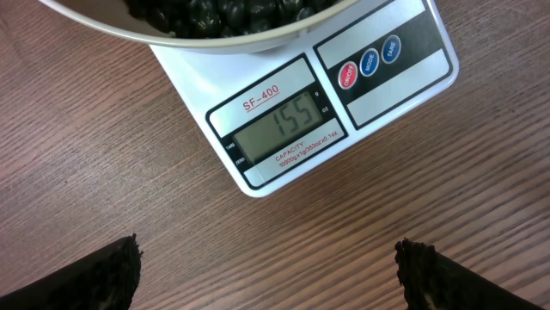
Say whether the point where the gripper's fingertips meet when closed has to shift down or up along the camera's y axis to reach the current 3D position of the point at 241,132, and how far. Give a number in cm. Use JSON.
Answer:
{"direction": "up", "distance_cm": 4.7}

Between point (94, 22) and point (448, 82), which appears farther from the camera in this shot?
point (448, 82)

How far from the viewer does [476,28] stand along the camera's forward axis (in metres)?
0.18

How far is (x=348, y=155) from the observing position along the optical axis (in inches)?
7.33

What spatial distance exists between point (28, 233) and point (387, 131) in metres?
0.26

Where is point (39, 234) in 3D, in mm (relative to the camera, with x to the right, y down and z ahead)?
(-163, 55, 191)

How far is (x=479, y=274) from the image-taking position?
7.73 inches

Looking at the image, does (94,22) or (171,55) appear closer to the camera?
(94,22)

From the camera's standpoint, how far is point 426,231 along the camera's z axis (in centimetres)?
19.2

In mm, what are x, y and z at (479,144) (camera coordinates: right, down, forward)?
(137, -8, 186)

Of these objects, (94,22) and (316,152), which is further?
(316,152)

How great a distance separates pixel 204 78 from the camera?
158mm

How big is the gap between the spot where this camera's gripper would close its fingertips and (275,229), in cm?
9.8

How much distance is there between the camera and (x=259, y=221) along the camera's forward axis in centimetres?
19.1

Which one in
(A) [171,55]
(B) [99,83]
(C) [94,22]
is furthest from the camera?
(B) [99,83]

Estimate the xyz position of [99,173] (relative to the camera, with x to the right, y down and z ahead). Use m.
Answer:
(-0.119, 0.012, 0.187)

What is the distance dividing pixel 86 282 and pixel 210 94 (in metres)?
0.11

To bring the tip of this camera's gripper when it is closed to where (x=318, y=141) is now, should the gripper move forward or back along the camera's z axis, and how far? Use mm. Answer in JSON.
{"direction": "forward", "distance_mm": 73}

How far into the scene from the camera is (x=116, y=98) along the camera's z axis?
18.2 cm

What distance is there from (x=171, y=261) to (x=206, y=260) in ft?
0.08

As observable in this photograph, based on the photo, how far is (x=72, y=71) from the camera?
180mm

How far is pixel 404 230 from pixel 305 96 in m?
0.12

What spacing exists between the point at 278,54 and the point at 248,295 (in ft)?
0.53

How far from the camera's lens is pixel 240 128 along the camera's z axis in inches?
6.44

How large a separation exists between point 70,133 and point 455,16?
0.26m

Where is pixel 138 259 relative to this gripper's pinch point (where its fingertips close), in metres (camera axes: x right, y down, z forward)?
(-0.047, 0.002, 0.001)

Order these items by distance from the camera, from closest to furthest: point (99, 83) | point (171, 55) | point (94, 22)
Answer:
point (94, 22) → point (171, 55) → point (99, 83)
